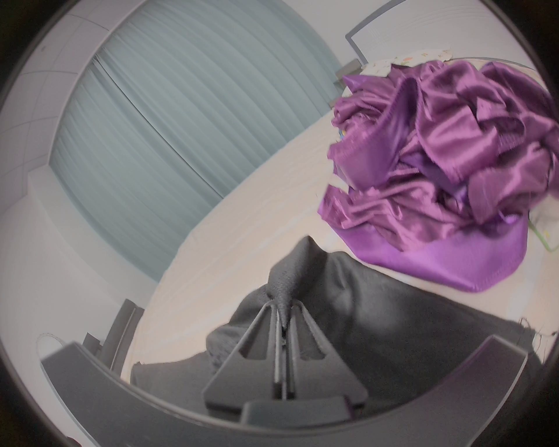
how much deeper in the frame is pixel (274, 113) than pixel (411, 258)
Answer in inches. around 41.0 inches
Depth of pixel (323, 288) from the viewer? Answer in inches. around 4.3 inches
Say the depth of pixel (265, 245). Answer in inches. around 9.0 inches
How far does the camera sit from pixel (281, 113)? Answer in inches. around 44.4 inches
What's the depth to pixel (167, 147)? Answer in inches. around 42.2 inches
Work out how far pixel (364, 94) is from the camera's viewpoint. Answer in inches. around 5.9 inches
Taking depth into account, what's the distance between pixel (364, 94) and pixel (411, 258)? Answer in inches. around 8.5 inches
